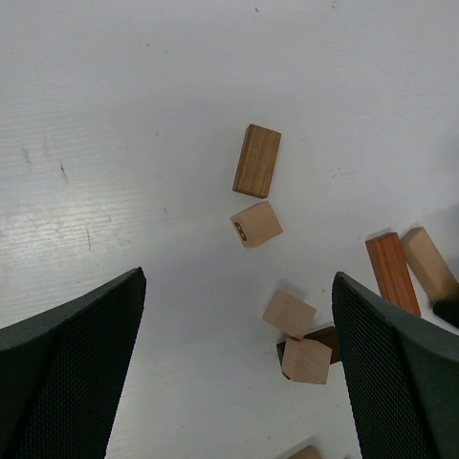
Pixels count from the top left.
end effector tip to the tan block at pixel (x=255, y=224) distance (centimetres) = 16.0
